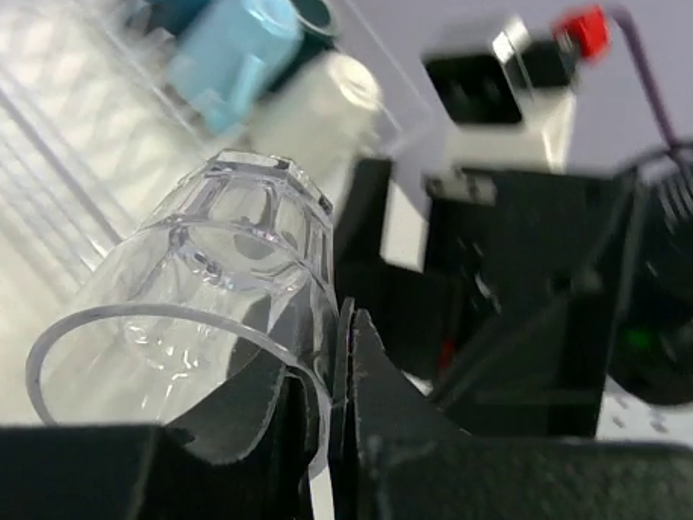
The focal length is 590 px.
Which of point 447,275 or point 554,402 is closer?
point 554,402

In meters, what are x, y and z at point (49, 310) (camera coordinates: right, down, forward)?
(-0.202, 0.034, 0.403)

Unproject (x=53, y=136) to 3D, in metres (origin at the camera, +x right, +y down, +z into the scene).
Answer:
(-0.226, -0.095, 0.455)

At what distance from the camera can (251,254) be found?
13.6 centimetres

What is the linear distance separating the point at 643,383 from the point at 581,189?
0.17 meters

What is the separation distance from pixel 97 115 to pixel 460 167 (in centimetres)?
34.7

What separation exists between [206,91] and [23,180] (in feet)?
0.55

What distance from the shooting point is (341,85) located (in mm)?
502

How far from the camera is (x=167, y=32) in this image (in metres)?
0.53

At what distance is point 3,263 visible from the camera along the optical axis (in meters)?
0.40

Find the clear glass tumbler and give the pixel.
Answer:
[218, 292]

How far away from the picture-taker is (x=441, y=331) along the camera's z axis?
259mm

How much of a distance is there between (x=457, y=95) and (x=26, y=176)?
32.8 centimetres

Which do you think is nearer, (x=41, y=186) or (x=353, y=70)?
(x=41, y=186)

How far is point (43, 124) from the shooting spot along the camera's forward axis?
1.486 ft

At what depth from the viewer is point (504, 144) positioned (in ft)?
0.85

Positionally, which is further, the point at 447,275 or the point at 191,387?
the point at 447,275

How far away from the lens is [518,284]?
206 millimetres
